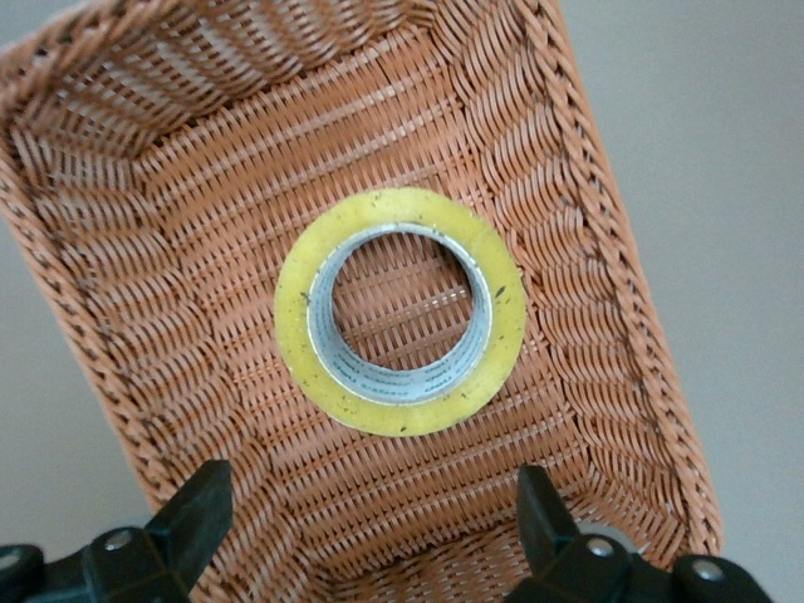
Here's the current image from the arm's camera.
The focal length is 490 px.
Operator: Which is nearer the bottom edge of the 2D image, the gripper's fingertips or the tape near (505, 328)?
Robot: the gripper's fingertips
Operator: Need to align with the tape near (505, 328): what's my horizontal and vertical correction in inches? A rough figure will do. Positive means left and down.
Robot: [-2, -2]
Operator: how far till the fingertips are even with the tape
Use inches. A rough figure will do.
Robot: 2
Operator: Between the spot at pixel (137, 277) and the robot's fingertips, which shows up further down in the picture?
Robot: the robot's fingertips
